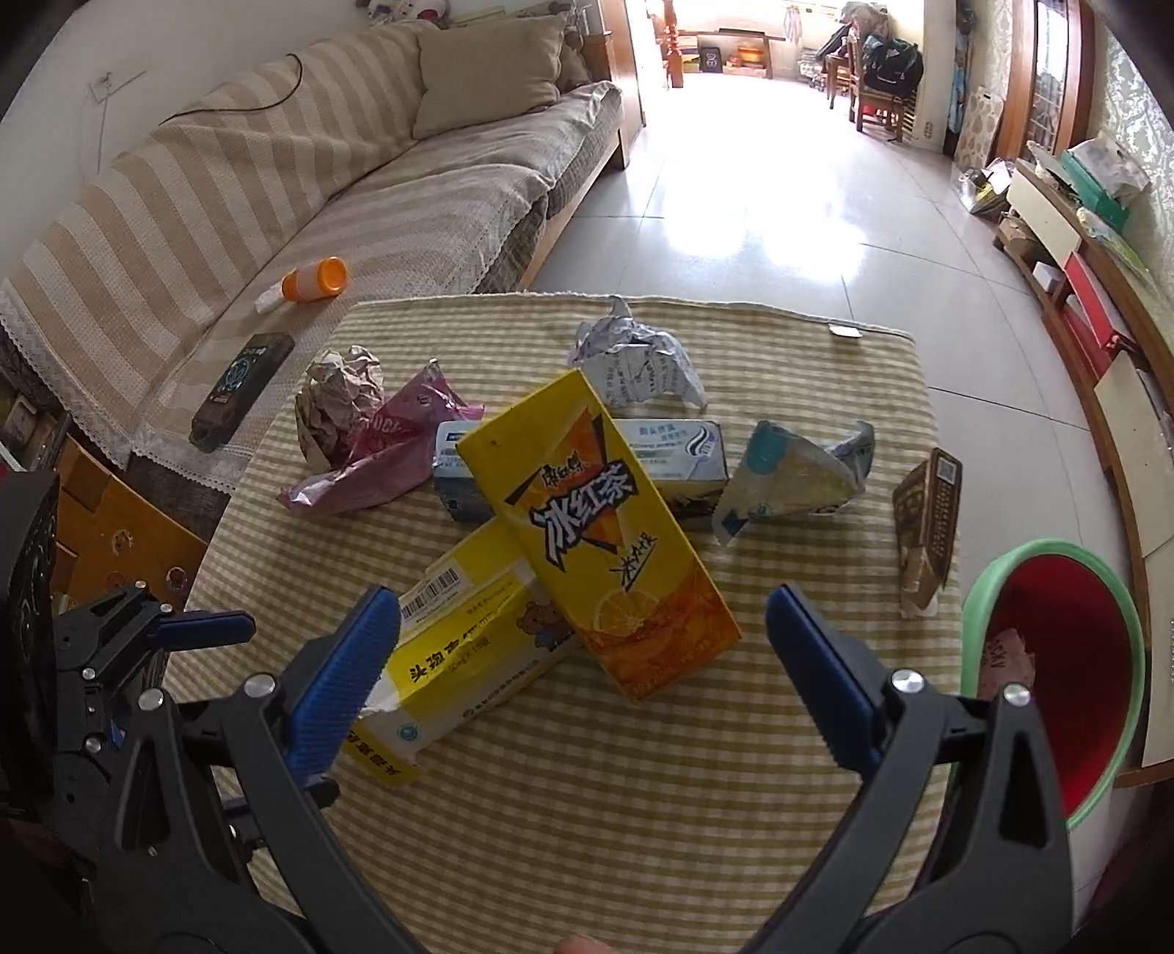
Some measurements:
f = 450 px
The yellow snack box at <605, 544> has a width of 2.2 in.
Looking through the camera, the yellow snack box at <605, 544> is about 6.6 in away.
